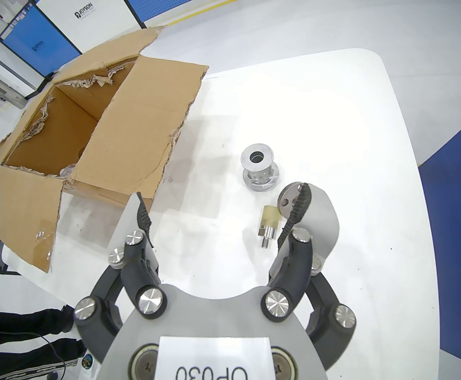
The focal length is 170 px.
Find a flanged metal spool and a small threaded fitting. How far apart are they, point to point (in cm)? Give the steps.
Flanged metal spool: pixel (259, 169), depth ≈ 23.6 cm
Small threaded fitting: pixel (268, 224), depth ≈ 24.4 cm
Offset in the image plane ≈ 7.8 cm
Depth offset = 24.4 - 23.6 = 0.8 cm
Straight-line distance = sqrt(offset in the image plane^2 + depth offset^2) = sqrt(7.8^2 + 0.8^2) = 7.8 cm
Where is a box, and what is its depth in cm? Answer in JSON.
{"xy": [136, 118], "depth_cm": 24.4}
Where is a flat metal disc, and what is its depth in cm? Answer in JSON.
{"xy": [288, 201], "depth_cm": 24.1}
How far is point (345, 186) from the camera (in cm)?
24.9
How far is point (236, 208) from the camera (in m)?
0.294
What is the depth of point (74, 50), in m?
2.816
